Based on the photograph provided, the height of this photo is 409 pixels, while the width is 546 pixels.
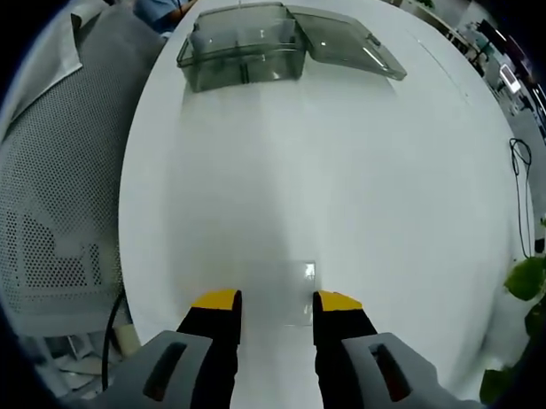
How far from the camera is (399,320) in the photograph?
11.0 centimetres

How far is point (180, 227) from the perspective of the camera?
5.06 inches

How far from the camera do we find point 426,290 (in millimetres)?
114

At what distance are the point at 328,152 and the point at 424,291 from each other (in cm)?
15.3

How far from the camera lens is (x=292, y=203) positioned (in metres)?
0.13

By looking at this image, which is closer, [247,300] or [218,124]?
[247,300]

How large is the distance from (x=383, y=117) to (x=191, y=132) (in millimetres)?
184

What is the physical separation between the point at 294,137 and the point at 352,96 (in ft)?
0.28

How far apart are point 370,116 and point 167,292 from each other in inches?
9.26

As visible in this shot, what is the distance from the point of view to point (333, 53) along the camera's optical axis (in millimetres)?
119

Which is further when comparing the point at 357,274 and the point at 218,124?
the point at 218,124

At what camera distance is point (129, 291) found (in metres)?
0.12

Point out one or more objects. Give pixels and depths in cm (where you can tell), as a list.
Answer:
- grey mesh chair [54, 169]
- box [242, 59]: 12.2 cm

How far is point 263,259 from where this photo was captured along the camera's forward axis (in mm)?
124

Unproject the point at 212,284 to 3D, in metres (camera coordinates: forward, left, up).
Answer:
(0.120, 0.043, -0.057)

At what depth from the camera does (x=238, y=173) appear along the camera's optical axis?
0.14 m

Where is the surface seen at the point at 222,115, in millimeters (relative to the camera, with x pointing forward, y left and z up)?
(149, 45, 79)

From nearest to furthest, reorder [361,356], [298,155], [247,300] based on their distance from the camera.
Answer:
[361,356], [247,300], [298,155]
